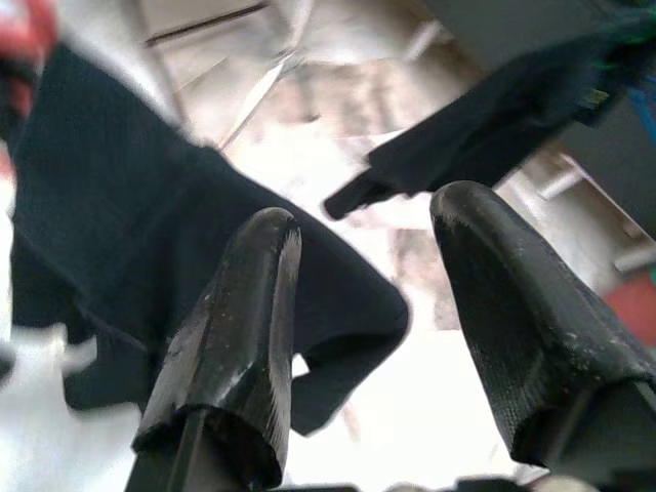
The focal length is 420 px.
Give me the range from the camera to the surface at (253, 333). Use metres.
0.06 metres
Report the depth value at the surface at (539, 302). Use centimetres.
6 centimetres
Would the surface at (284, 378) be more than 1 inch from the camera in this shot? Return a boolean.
true
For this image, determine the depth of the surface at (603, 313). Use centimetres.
6 centimetres
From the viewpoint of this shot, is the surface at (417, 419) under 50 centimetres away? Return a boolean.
false
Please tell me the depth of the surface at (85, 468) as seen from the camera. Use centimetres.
74 centimetres
